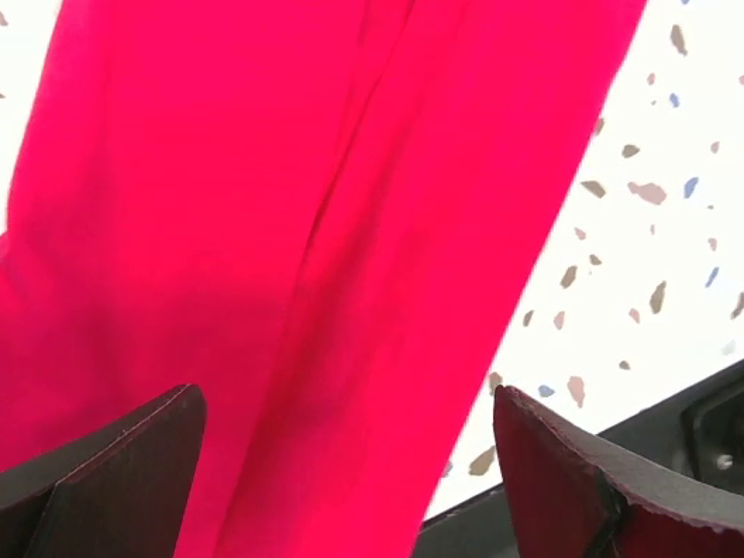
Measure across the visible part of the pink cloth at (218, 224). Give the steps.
True size ≈ 20.4 cm
Endpoints: (25, 144), (498, 341)
Size in the image = √((498 − 25)² + (341 − 144)²) = 512 px
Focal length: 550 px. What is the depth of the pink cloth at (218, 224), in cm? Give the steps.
Distance = focal length × true size / size in the image = 550 × 20.4 / 512 = 21.9 cm
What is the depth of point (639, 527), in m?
0.069
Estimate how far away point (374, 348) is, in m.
0.233
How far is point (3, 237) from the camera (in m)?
0.180
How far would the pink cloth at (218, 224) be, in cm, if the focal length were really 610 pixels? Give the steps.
Distance = focal length × true size / size in the image = 610 × 20.4 / 512 = 24.3 cm
